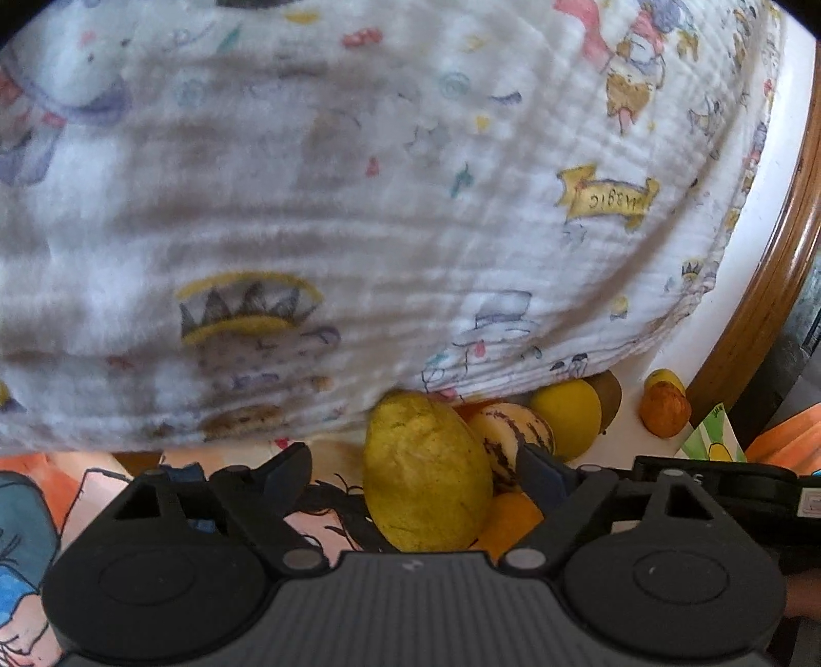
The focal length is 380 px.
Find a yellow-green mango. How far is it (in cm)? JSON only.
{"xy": [426, 472], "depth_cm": 13.5}
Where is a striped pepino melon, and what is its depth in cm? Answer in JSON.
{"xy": [513, 436], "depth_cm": 17.8}
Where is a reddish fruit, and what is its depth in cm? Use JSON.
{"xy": [664, 411], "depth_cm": 35.4}
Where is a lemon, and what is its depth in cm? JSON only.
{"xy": [567, 416], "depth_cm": 23.8}
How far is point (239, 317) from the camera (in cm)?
8.3
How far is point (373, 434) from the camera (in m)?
0.150
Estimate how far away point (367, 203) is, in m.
0.083
